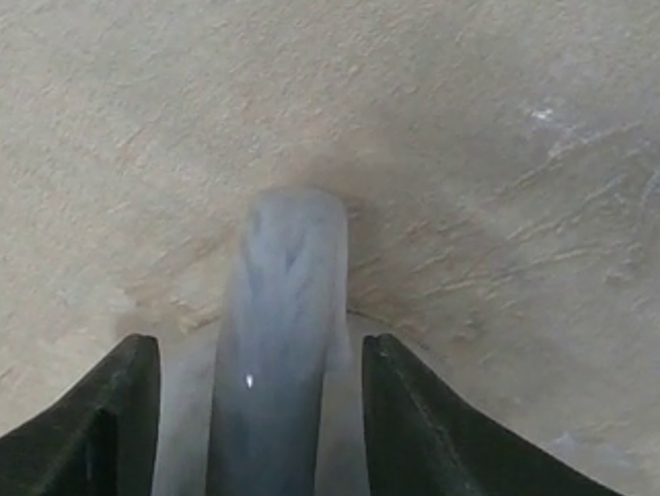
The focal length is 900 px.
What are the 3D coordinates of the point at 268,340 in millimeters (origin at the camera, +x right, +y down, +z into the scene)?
(-9, 14, 131)

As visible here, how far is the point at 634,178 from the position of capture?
17.1 cm

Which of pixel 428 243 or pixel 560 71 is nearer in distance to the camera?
pixel 560 71

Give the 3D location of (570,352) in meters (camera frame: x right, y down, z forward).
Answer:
(0.051, 0.023, 0.196)

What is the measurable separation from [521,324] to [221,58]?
0.084 metres

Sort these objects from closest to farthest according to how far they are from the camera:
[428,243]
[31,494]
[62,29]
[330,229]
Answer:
[31,494] < [330,229] < [62,29] < [428,243]

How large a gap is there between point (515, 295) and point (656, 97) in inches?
1.94

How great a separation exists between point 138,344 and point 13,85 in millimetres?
65

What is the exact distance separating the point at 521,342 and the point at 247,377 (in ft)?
0.273

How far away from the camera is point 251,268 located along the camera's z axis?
0.430 feet

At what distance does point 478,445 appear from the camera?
9.5 cm

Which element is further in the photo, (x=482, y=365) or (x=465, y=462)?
(x=482, y=365)

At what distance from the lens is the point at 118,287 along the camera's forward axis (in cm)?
19.7

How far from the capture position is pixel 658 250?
17.9cm

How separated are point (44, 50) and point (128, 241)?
0.146ft

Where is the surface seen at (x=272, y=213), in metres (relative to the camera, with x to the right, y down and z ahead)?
(-0.009, -0.005, 0.139)

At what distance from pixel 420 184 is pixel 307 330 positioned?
54 millimetres

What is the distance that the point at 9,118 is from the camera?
17.4cm

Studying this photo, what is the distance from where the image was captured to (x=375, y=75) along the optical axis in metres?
0.163

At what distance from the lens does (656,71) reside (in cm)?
15.8

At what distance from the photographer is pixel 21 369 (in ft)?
0.701

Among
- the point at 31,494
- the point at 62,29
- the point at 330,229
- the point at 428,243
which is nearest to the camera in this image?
the point at 31,494
